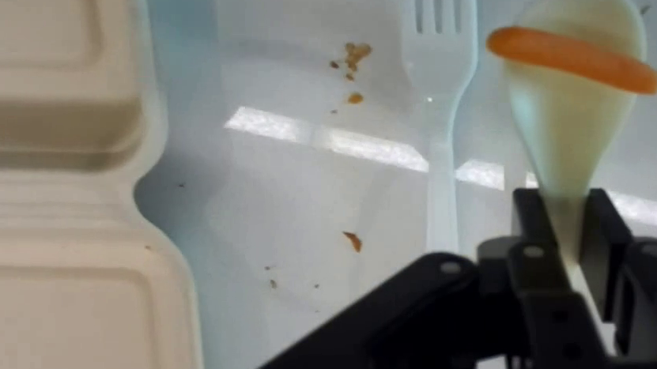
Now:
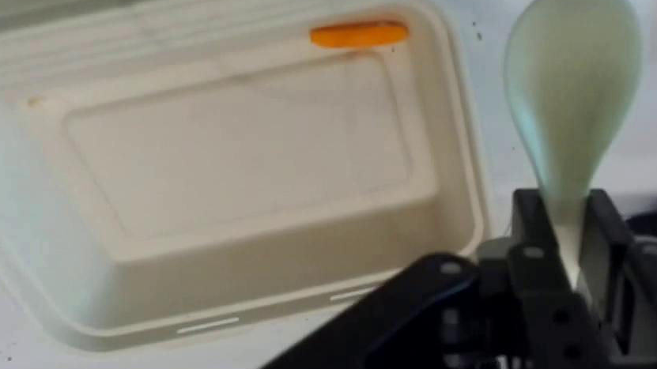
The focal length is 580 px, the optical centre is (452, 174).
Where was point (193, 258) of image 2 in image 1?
out of view
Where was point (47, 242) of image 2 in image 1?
out of view
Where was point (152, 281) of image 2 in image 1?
out of view
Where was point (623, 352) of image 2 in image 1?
on the gripper
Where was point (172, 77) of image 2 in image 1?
out of view
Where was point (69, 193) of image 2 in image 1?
out of view
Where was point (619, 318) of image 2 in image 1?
on the gripper
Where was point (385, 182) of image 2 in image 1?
out of view
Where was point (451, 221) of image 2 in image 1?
out of view
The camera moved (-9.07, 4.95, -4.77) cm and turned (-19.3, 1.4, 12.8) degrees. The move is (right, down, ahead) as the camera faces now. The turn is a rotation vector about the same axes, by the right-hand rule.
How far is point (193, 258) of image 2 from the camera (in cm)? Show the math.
Same point in image 1: out of view, so can't triangulate
Depth by eye ≈ 34.3 cm
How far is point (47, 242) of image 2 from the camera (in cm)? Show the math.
Same point in image 1: out of view, so can't triangulate
Depth by eye ≈ 29.7 cm
